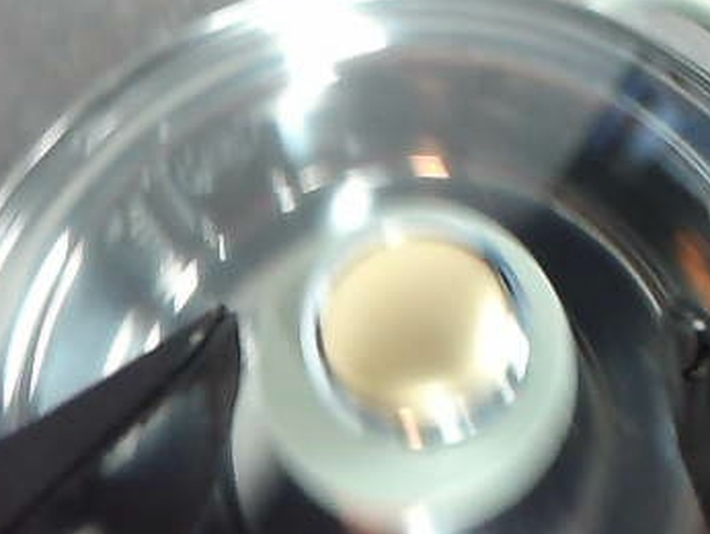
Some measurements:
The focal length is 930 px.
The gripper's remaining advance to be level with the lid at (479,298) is 49 millimeters.
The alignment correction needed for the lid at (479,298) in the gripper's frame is 6 millimeters to the right and 22 millimeters down.
